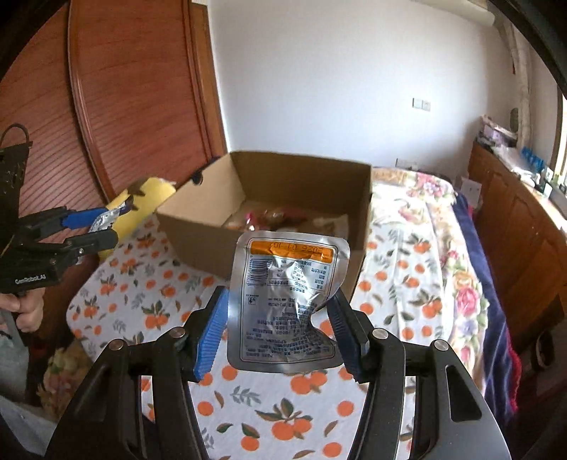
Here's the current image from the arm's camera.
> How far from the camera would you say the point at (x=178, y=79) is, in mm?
I'd estimate 832 mm.
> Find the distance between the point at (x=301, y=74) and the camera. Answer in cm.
About 154.2 cm from the camera.
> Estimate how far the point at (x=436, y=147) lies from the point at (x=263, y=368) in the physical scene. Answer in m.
Best guess: 2.171 m.
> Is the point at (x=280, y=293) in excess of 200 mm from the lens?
No.
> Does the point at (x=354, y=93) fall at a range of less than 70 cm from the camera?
No.
